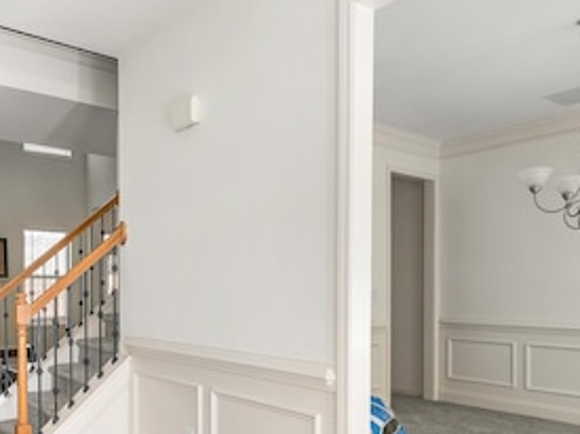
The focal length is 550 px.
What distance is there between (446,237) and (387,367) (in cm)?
159

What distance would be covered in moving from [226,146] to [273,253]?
0.64 meters

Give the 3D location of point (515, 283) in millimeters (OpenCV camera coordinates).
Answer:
(2110, 690, 5588)

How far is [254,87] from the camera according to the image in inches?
105

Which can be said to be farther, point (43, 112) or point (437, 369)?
point (437, 369)

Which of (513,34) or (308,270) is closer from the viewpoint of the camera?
(308,270)

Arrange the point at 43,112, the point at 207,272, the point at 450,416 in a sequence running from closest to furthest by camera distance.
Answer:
the point at 207,272 < the point at 43,112 < the point at 450,416

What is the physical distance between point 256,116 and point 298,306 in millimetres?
913

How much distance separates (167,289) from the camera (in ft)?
10.1

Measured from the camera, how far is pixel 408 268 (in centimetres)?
654

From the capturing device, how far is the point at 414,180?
6483 millimetres

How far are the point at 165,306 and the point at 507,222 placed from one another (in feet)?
12.6

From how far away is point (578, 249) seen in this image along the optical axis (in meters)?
5.23

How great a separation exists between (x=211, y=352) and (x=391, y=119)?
3393mm

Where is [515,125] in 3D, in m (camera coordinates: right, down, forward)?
(2.03, -0.78, 5.65)

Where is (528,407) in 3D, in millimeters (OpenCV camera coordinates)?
(2198, 1833, 5311)

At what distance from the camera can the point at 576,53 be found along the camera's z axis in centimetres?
408

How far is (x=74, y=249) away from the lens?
20.6ft

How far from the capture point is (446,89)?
4656 mm

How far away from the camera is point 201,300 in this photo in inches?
111

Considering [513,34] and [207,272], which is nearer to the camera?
[207,272]

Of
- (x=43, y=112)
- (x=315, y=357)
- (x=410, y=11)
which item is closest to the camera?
(x=315, y=357)

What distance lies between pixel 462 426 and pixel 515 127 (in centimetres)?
282
